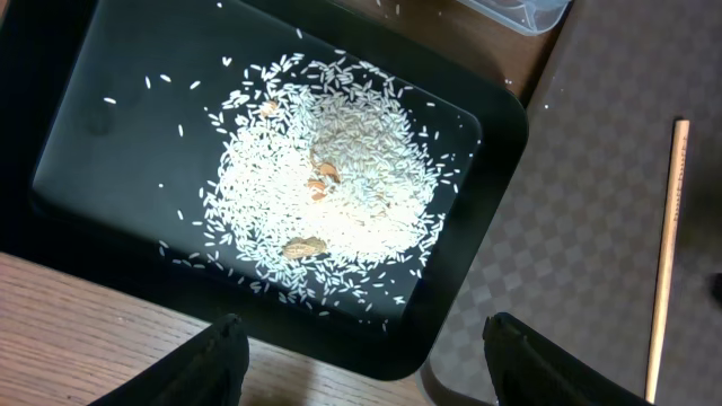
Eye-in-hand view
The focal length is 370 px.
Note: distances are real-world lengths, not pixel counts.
Straight-line distance, point <310, 202> to point <429, 311>?
Answer:
10.6cm
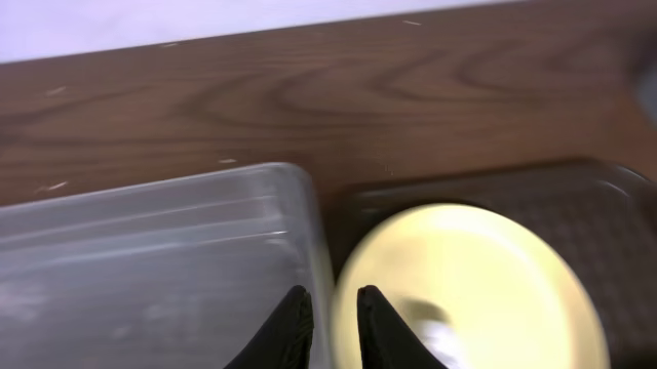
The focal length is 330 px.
Straight-line distance, point <531, 209> to point <512, 153>?
Answer:
5.8cm
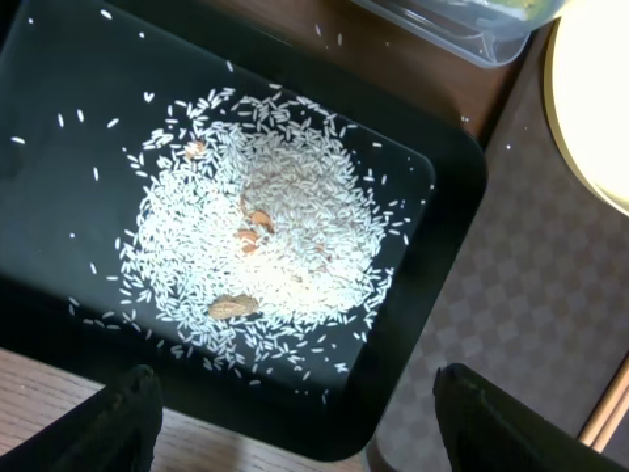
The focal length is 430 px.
Straight-line distance, point <102, 266> to point <570, 327>?
Answer:
29.0cm
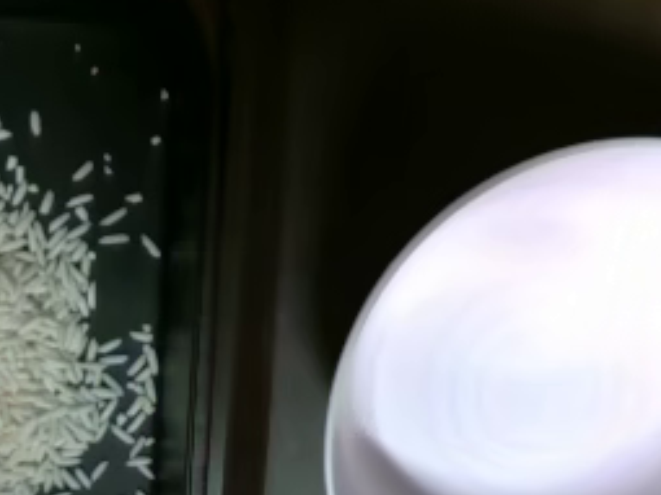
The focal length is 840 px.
Straight-line distance, point <110, 47> to point <574, 216>?
Answer:
11.4cm
